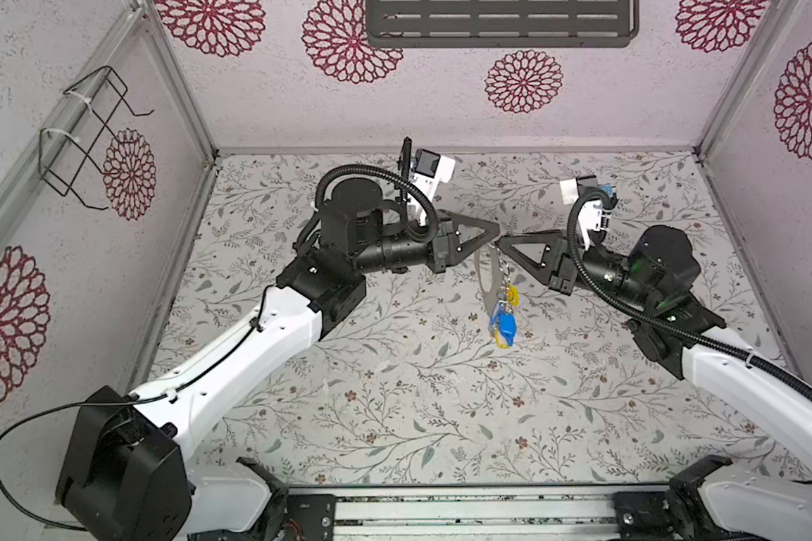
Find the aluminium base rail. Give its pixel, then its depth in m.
(657, 526), 0.747 m
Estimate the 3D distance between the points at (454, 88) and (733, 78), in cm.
59.5
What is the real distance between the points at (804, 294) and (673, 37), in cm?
54.9
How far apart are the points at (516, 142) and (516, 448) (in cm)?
69.9
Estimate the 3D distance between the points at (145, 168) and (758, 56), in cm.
123.9
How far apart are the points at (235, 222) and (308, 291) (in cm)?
62.7
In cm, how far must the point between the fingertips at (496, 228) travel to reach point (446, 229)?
9.6
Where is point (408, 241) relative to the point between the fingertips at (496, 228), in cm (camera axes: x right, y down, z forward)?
-11.2, 1.3, -5.5
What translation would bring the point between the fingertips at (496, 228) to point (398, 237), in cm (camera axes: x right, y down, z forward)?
-12.4, 0.8, -5.6
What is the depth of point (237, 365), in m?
0.48
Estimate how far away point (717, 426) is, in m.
0.84
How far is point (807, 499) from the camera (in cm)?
52.4
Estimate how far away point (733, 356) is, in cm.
54.2
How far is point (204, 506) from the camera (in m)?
0.53
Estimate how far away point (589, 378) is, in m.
0.90
